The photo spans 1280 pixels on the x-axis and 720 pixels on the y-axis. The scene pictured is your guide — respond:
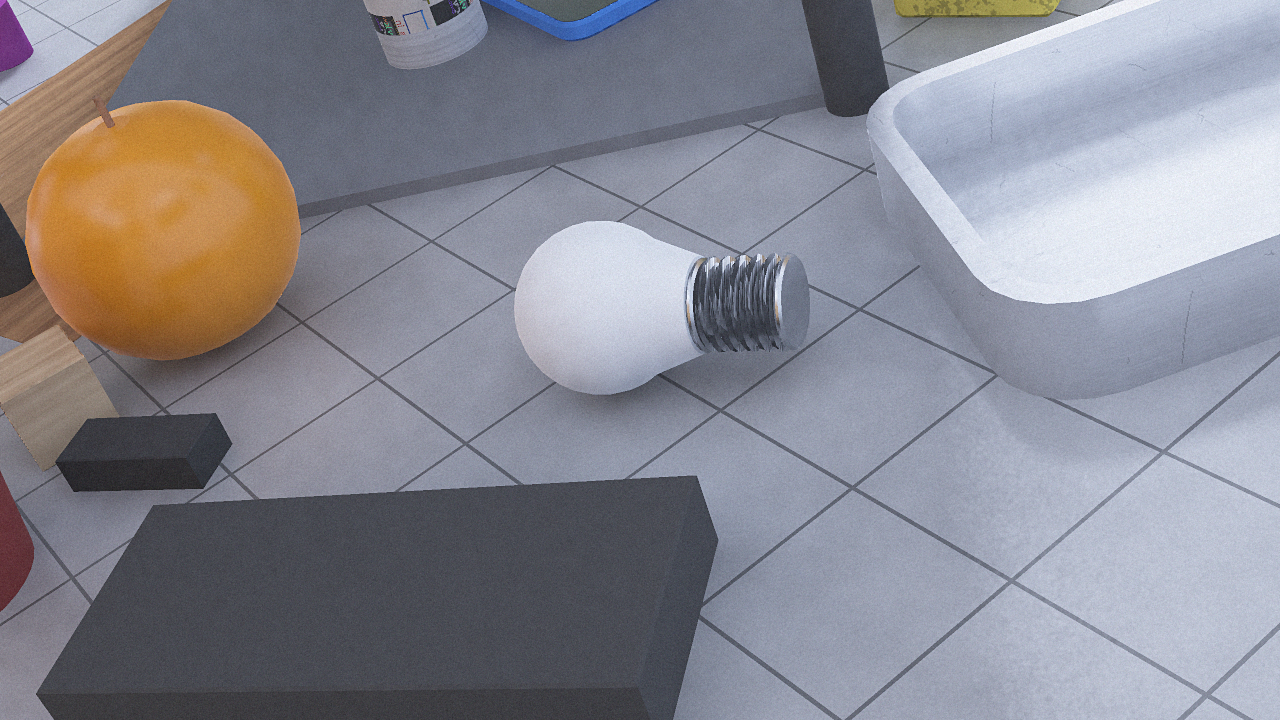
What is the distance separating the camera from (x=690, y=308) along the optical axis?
1.414ft

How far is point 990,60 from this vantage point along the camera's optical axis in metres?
0.491

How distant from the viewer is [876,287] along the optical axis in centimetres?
46.9

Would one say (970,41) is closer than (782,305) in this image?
No

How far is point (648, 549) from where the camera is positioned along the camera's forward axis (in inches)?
14.73

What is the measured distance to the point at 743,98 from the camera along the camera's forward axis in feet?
1.850

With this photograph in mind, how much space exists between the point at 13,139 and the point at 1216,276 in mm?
529

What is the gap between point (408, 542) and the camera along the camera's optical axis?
39.9 cm

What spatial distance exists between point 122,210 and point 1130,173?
290 mm

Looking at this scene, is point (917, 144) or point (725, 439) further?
point (917, 144)

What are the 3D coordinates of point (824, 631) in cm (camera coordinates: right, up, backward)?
(4.1, -6.0, -37.2)

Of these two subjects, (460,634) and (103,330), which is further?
(103,330)

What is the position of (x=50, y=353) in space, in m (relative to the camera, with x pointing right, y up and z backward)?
(-0.179, 0.002, -0.509)

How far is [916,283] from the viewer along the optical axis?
0.465 meters

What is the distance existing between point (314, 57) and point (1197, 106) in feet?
1.189

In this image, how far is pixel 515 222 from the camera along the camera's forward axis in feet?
1.810

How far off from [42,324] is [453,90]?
0.171 meters

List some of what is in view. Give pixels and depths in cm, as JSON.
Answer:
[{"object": "block", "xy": [50, 393], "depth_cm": 50.1}]
